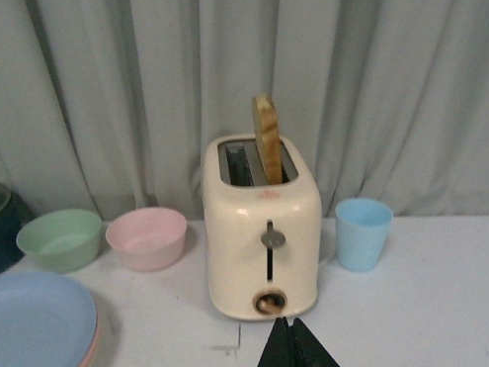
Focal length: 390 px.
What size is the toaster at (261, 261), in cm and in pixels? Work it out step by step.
Actual size ≈ 19.4 cm
Endpoints: (261, 163), (261, 320)
Apparent size = 320 − 163 = 157 px
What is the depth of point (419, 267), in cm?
58.1
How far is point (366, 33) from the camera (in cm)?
49.3
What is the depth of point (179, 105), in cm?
53.6
